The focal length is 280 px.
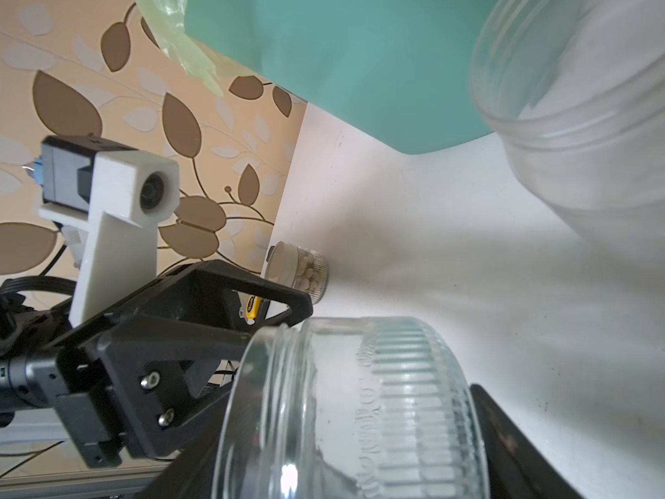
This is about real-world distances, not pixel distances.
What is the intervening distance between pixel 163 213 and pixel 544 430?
0.25 metres

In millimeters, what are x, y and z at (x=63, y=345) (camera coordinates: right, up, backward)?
(-133, -44, -152)

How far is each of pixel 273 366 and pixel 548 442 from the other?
0.521 ft

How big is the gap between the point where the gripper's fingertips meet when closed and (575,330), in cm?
13.6

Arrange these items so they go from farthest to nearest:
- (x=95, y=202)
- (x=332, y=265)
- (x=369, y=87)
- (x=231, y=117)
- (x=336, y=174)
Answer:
(x=231, y=117) → (x=336, y=174) → (x=332, y=265) → (x=369, y=87) → (x=95, y=202)

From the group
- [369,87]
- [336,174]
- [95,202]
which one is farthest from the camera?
[336,174]

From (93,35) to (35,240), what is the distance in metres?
0.45

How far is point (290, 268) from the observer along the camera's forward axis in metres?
0.40

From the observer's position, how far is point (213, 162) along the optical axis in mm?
793

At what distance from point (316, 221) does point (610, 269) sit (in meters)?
0.42

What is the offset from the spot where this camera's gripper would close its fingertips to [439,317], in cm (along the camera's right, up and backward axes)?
(8.1, -0.4, -13.0)

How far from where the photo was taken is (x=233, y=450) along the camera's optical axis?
8.6 cm

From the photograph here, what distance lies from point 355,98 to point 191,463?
0.22 metres

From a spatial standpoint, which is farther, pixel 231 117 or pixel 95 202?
pixel 231 117

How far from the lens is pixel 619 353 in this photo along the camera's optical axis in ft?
0.42

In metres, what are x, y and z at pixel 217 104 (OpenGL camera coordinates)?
(-0.314, 0.374, -0.796)

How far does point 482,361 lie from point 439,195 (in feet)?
0.46

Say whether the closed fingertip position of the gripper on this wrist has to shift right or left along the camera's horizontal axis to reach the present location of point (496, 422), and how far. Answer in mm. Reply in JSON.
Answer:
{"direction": "right", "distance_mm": 35}

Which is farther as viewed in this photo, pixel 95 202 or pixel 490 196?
pixel 490 196

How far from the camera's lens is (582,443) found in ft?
0.44

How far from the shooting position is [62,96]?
65.6 centimetres

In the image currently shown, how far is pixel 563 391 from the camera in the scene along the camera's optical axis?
0.474 ft

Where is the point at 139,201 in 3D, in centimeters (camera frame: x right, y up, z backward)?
(-10.3, 2.4, -15.9)

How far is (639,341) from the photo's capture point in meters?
0.12

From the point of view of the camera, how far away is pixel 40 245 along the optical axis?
0.64m

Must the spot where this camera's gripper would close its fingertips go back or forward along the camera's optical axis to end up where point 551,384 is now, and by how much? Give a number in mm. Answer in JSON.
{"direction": "forward", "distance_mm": 54}

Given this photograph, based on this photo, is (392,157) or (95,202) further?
(392,157)
